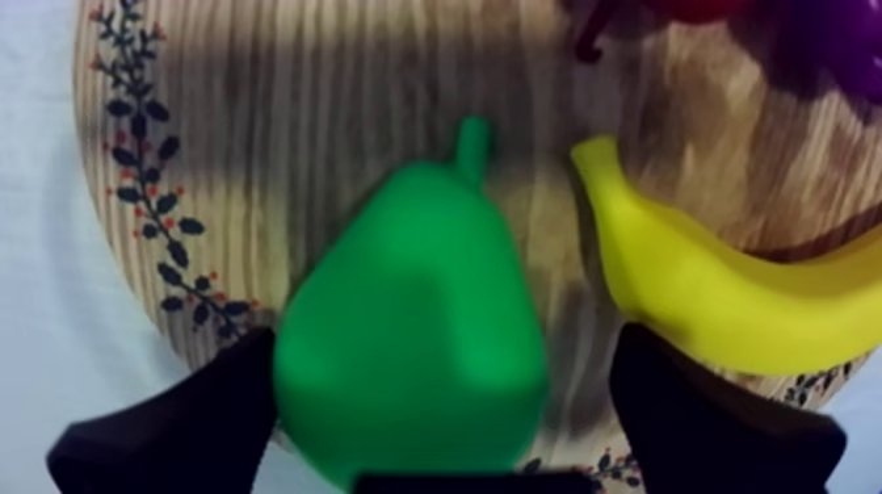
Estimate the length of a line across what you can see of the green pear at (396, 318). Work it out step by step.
Actual size: about 5.7 cm
Endpoints: (274, 351), (525, 284)
Apparent size = sqrt((525 - 274)^2 + (351 - 284)^2) = 260 px
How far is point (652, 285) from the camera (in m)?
0.13
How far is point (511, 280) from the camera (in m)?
0.11
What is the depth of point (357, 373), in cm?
9.6
